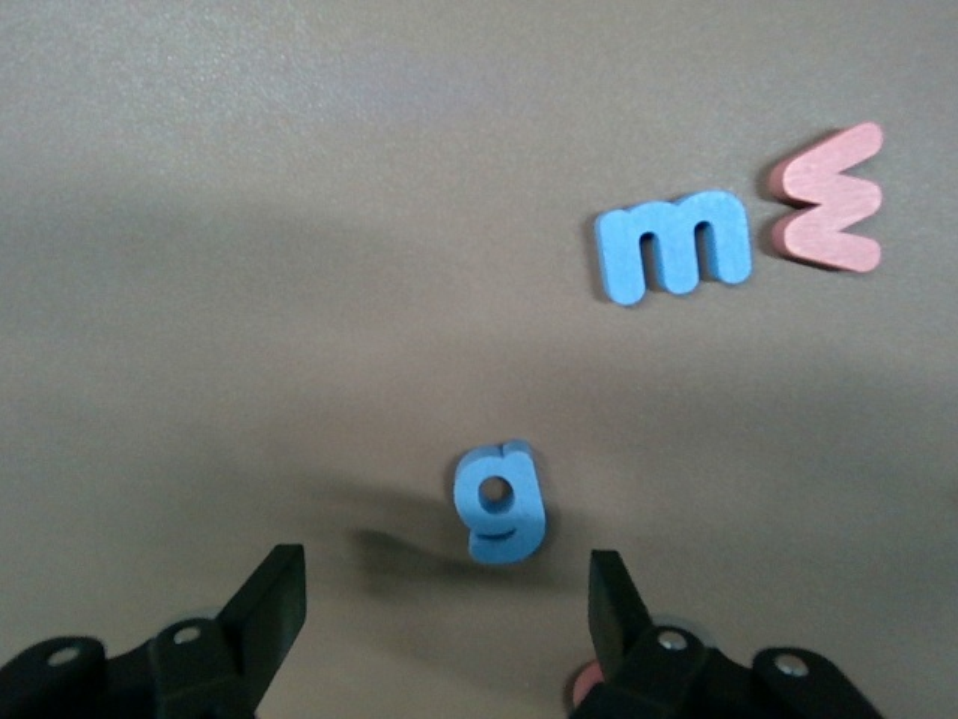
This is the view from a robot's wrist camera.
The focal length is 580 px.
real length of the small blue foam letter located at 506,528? 3.4 centimeters.
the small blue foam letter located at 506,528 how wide 2.3 centimeters.
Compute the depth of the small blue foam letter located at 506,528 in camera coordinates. 16.1 centimeters.
